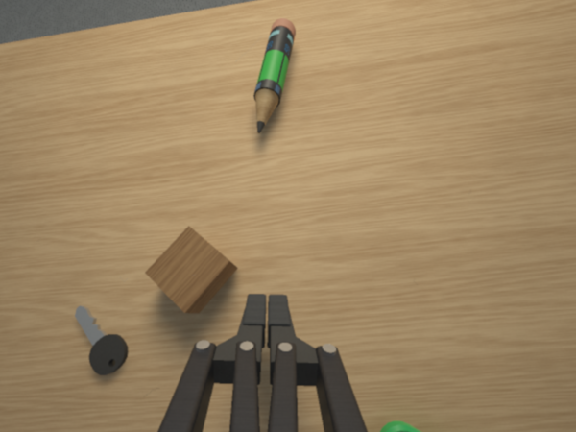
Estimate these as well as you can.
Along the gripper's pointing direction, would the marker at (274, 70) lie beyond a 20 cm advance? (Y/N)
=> N
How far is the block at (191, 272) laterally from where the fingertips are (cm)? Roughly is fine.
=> Left: 4 cm
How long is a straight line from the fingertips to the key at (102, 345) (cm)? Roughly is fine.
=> 10 cm
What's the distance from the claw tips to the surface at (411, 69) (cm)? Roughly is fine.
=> 19 cm
